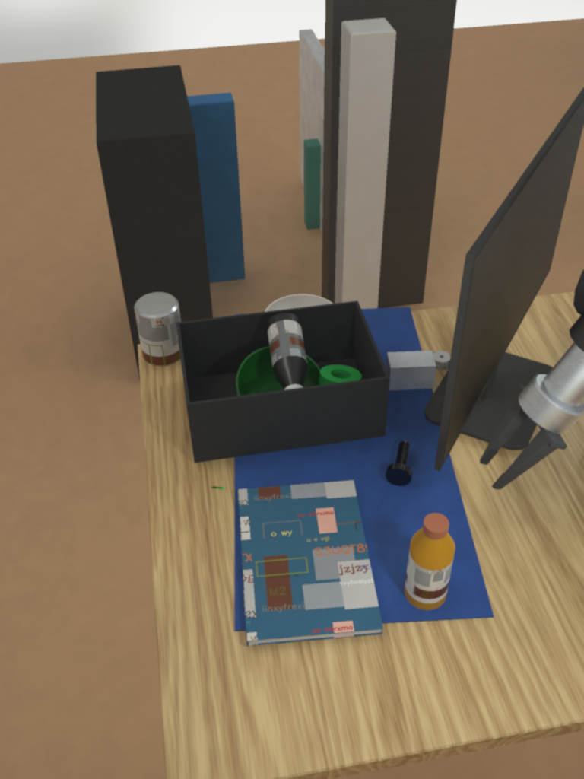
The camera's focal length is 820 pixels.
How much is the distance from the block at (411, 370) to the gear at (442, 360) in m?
Around 0.1 m.

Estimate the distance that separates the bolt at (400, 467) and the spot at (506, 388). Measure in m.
About 0.3 m.

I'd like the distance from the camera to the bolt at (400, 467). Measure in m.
Close to 1.2 m.

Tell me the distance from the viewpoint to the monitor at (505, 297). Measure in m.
Depth: 1.1 m.

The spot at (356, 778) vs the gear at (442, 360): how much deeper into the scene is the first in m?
0.4 m more distance.

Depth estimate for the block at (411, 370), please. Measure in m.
Looks like 1.3 m.

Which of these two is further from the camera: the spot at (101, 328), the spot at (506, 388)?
The more distant is the spot at (101, 328).

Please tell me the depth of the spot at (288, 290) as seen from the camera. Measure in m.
Approximately 3.2 m.

